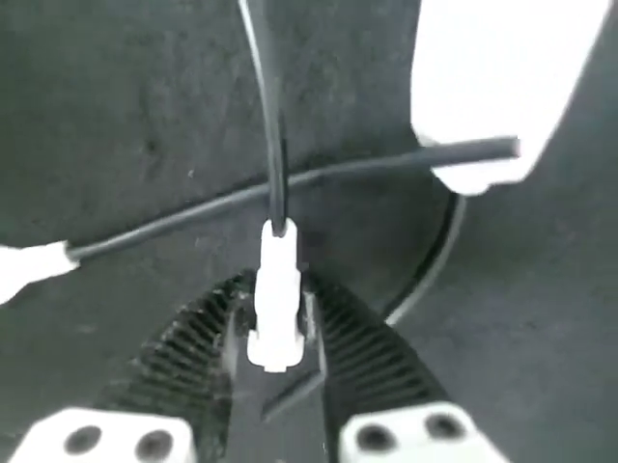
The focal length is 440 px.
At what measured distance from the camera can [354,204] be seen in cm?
12.4

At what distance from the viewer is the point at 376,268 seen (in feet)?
0.449

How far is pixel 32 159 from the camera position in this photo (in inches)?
4.72

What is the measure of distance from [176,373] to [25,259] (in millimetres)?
81

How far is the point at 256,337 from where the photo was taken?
0.413ft

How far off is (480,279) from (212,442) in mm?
94

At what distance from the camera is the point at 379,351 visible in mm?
97

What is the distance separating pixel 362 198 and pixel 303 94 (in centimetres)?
3.4

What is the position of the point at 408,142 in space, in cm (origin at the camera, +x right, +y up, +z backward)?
(2.7, 2.1, -11.4)

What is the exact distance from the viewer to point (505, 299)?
142mm

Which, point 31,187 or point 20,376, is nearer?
point 31,187

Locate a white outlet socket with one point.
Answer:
[491,87]

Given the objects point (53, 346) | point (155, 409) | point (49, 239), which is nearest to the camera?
point (155, 409)

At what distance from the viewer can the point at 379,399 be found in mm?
85

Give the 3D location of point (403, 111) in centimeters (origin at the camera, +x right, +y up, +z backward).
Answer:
(2.5, 2.8, -10.9)

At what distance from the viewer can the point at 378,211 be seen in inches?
4.94

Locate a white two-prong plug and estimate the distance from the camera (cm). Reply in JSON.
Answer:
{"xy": [277, 253], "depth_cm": 11.4}

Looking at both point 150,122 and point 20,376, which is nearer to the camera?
point 150,122
